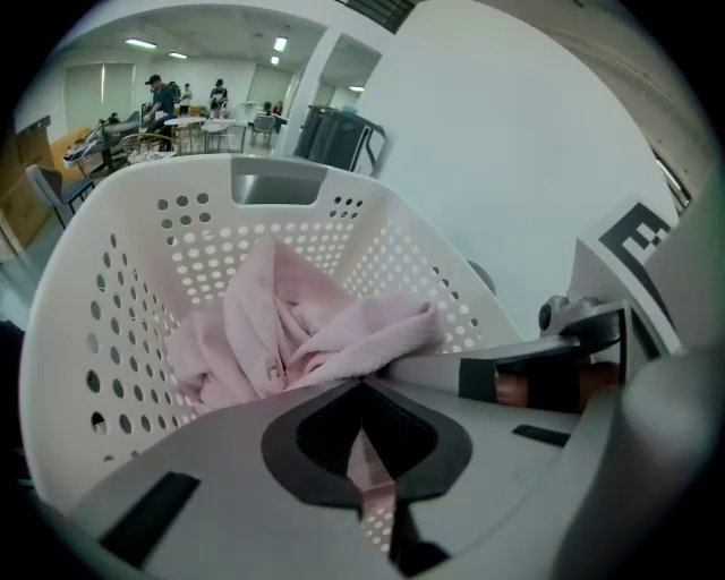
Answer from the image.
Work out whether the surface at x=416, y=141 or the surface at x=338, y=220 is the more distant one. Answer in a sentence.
Comparing the surface at x=416, y=141 with the surface at x=338, y=220, the object at greater depth is the surface at x=416, y=141.
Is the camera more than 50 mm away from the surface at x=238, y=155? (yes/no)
yes
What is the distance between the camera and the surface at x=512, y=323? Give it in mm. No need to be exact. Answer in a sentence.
The camera sees the surface at x=512, y=323 at a depth of 125 mm.
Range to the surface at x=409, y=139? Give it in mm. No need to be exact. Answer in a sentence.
The z-distance from the camera to the surface at x=409, y=139 is 1403 mm.
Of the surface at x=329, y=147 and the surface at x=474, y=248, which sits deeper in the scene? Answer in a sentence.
Comparing the surface at x=474, y=248 and the surface at x=329, y=147, the more distant object is the surface at x=329, y=147.
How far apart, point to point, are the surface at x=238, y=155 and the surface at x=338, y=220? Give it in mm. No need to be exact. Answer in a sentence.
Going straight from the surface at x=238, y=155 to the surface at x=338, y=220 covers 117 mm.
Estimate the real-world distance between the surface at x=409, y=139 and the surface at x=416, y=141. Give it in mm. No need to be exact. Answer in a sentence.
The distance separating the surface at x=409, y=139 and the surface at x=416, y=141 is roughly 100 mm.
